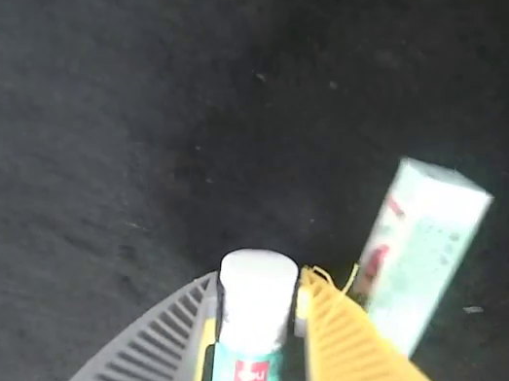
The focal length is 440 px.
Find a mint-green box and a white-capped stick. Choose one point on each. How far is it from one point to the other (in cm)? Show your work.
Mint-green box: pixel (421, 253), depth ~ 10.7 cm
White-capped stick: pixel (248, 369), depth ~ 11.4 cm
Offset across the image ~ 5.2 cm
Depth offset = 11.4 - 10.7 = 0.7 cm
Distance = sqrt(offset across the image**2 + depth offset**2) = sqrt(5.2**2 + 0.7**2) = 5.2 cm
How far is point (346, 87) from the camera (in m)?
0.11
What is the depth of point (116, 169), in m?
0.12
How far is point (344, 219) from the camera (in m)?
0.12
